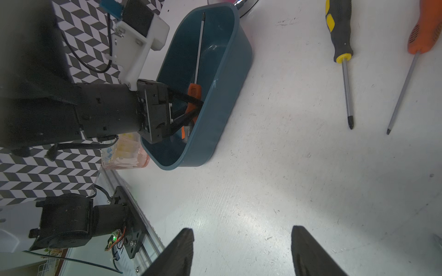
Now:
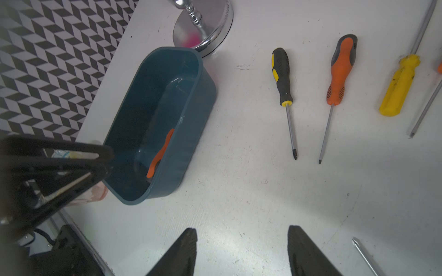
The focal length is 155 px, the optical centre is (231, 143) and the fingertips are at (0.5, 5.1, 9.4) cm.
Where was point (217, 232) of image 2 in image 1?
[249, 206]
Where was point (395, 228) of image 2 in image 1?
out of view
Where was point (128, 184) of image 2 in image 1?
[165, 152]
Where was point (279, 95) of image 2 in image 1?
[333, 48]
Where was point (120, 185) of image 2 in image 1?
[159, 153]
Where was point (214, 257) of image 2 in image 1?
[245, 230]
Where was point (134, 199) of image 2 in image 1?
[169, 165]
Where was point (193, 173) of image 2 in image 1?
[225, 144]
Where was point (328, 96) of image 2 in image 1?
[412, 39]
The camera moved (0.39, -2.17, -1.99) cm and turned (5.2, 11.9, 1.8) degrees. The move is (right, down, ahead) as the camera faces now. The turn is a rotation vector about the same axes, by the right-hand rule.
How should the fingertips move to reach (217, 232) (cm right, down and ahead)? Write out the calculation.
Same point in image 1: (249, 206)
Lens distortion: small
Corrected for the turn = (249, 206) rotated by (-5.2, -11.9, -1.8) degrees = (219, 223)
Disparity in y = 223 - 232 = -9 px, too small to triangulate
Depth ≈ 22.2 cm
Right of the camera ≈ -2.0 cm
Down from the camera ≈ 11.9 cm
From the fingertips = (right, down, depth) - fingertips = (-2.0, 11.9, 22.2) - (0.5, 5.1, 9.4) = (-2.5, 6.8, 12.8) cm
Between the fingers? no
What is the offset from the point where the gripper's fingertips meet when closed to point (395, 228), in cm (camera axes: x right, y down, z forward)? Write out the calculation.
Same point in image 1: out of view, so can't triangulate
Depth ≈ 15.2 cm
Right of the camera ≈ 16.3 cm
Down from the camera ≈ 7.8 cm
From the fingertips = (right, down, depth) - fingertips = (16.3, 7.8, 15.2) - (0.5, 5.1, 9.4) = (15.8, 2.7, 5.8) cm
Between the fingers? no
